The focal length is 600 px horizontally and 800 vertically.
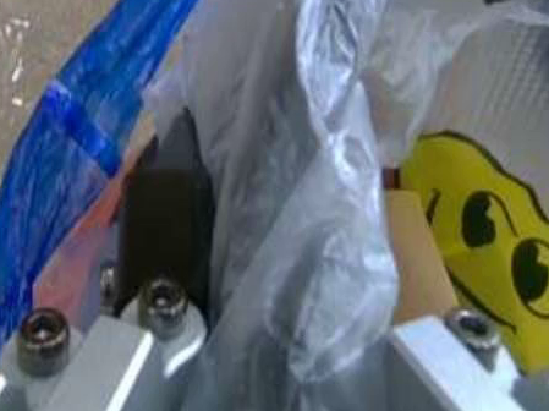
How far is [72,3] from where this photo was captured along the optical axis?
48.0 cm

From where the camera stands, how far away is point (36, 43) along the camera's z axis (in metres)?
0.449

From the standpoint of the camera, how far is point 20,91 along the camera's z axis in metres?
0.431

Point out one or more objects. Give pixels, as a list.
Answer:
- trash bin (306,124)

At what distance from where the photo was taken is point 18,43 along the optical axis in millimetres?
440
